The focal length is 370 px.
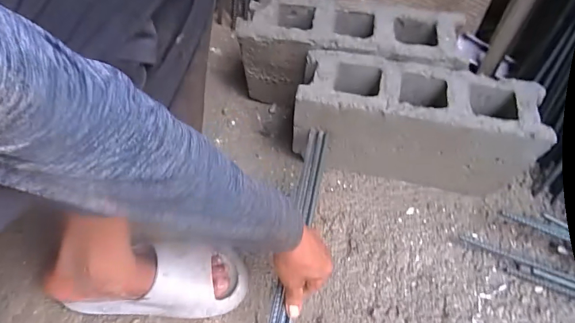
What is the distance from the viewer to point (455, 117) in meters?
0.56

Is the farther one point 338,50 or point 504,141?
point 338,50

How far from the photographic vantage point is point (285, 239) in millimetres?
416

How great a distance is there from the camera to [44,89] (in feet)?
0.69

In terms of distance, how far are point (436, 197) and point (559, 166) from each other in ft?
0.77

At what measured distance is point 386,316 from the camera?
595 millimetres

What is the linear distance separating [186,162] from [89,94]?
0.09m

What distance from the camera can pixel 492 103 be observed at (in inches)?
23.91

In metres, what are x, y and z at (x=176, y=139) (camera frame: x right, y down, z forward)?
(-0.091, -0.018, 0.298)

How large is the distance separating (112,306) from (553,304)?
69.8cm

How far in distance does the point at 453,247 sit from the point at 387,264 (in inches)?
4.78

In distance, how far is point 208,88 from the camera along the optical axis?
0.81 metres

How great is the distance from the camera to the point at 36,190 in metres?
0.27

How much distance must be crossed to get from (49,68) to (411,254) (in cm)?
60.0

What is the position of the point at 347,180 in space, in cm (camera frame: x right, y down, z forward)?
(11.8, 3.8, 72.0)

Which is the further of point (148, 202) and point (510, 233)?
point (510, 233)

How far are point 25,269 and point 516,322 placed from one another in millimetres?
798

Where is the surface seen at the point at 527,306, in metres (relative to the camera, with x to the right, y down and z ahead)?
(0.391, 0.236, 0.597)

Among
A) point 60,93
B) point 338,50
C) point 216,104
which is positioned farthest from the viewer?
point 216,104

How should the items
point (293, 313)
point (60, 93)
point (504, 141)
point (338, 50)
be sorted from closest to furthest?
point (60, 93), point (293, 313), point (504, 141), point (338, 50)

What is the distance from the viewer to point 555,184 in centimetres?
69.1

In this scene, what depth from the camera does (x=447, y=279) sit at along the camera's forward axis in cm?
62.3

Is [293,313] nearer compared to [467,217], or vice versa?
[293,313]
